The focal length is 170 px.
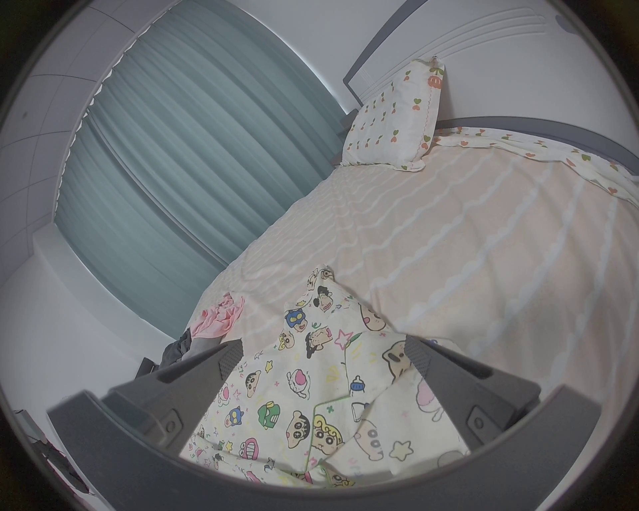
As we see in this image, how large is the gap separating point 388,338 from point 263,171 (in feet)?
4.648

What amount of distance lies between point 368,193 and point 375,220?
0.504 feet

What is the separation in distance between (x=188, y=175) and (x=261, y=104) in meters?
0.802

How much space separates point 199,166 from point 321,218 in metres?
1.217

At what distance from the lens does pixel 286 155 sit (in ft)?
4.043

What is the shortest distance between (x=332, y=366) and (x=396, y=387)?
9.6 centimetres

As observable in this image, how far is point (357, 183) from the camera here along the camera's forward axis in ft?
2.030

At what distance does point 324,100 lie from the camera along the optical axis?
1100 millimetres

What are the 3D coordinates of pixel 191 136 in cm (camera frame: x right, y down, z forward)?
(-100.1, -93.7, 98.5)

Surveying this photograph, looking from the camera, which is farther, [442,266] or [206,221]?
[206,221]

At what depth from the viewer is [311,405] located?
185 millimetres

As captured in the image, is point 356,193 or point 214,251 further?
point 214,251

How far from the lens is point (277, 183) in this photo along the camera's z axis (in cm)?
131.2

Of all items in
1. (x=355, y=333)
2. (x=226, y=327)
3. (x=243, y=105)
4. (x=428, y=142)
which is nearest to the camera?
(x=355, y=333)

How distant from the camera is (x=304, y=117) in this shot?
1.155m

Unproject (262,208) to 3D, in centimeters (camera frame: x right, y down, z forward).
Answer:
(-47.5, -39.7, 137.2)

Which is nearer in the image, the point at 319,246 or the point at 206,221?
the point at 319,246

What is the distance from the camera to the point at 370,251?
32.4cm

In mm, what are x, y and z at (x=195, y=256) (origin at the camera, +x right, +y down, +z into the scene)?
(-1163, 10, 1416)

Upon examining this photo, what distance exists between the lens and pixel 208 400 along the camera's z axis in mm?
53

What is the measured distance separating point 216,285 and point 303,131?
4.535 feet

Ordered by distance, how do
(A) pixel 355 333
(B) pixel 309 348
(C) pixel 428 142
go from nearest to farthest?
(A) pixel 355 333, (B) pixel 309 348, (C) pixel 428 142

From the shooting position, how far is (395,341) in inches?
6.33
